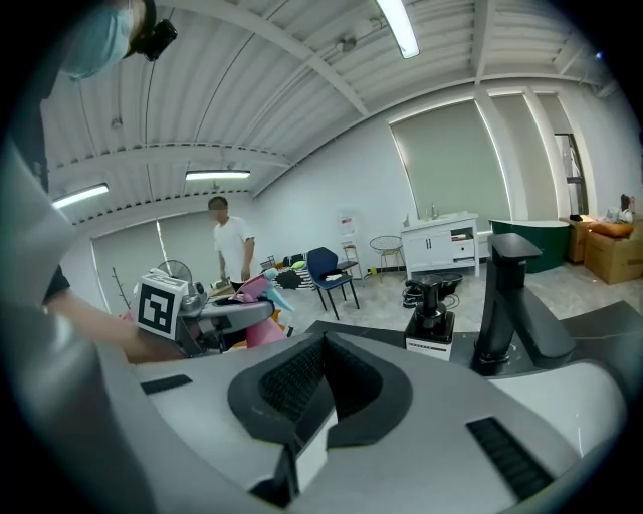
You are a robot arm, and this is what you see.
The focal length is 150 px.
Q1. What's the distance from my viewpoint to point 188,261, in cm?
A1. ~305.2 centimetres

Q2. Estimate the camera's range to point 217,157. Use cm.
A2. ~194.9 centimetres

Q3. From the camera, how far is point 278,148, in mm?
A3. ~2685 millimetres

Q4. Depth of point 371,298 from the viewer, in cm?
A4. ~201.1 centimetres

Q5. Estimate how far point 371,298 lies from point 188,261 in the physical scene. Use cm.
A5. ~419.9 centimetres

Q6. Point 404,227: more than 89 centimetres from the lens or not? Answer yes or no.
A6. yes

